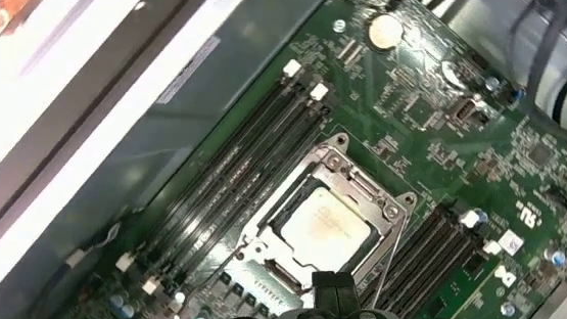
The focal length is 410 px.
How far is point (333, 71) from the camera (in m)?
0.248
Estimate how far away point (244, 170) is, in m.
0.245
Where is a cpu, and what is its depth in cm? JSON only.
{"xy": [326, 227], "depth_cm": 24.0}
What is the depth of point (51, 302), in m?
0.211
